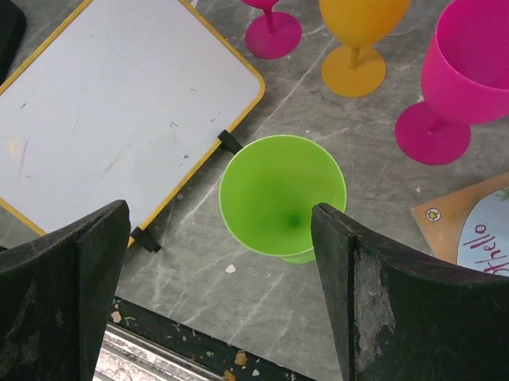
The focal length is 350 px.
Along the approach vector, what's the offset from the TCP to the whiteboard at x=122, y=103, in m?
0.213
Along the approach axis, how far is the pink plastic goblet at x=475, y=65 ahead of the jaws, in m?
0.166
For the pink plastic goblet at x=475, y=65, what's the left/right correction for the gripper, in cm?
20.5 right
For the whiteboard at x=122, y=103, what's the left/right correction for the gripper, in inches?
4.7 left
